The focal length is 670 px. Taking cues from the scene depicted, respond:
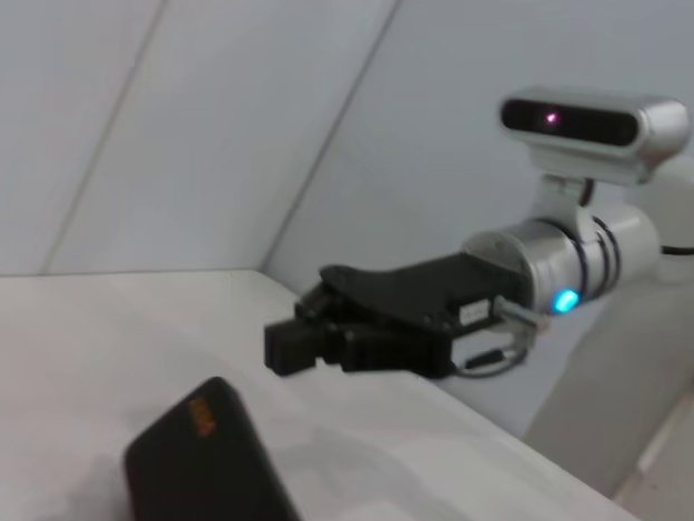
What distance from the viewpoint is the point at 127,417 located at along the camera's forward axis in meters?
0.434

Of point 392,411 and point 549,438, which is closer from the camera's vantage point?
point 392,411

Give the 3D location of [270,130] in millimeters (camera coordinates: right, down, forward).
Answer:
(-83, -142, 737)

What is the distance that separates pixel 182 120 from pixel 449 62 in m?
0.338

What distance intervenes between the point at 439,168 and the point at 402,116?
77mm

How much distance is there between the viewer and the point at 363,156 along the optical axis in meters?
0.867

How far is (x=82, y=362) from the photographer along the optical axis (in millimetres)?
469

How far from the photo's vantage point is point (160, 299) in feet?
2.145

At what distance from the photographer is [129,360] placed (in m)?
0.508

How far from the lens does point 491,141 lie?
77.9cm

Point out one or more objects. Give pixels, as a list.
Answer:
- black glasses case [210,468]

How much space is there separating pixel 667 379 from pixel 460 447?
3.985 feet

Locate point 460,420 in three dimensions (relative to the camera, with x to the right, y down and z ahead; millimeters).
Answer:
(131, 186, 787)

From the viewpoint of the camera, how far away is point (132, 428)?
42.5 centimetres

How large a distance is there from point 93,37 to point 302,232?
0.490 meters

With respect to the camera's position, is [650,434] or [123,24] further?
[650,434]

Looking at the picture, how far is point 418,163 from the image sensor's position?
32.77 inches

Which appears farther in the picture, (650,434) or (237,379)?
(650,434)
